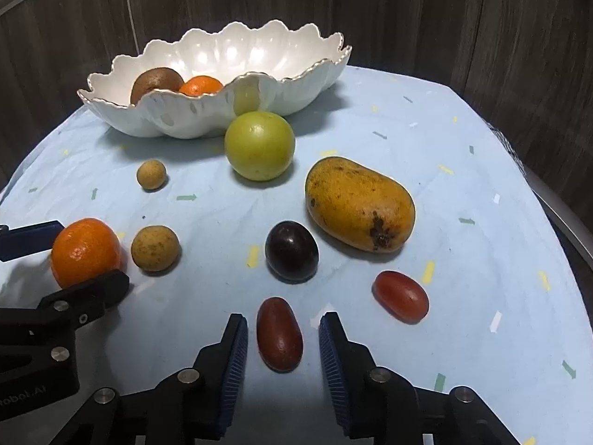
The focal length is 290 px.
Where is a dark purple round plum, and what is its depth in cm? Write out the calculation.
Location: (291, 251)
Edges: (291, 221), (291, 284)
Size in pixels = 284 - 221 = 63 px
Physical size ≈ 3.1 cm
Distance from the camera = focal length × physical size / size in pixels = 290 × 3.1 / 63 = 14.3 cm
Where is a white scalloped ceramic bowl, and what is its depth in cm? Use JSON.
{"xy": [167, 116], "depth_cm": 17.7}
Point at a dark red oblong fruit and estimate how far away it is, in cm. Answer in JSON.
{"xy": [279, 333], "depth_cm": 11.2}
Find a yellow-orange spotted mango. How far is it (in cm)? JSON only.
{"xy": [359, 204], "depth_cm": 13.3}
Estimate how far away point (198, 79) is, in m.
0.208
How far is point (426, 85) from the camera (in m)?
0.321
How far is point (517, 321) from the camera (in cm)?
11.6
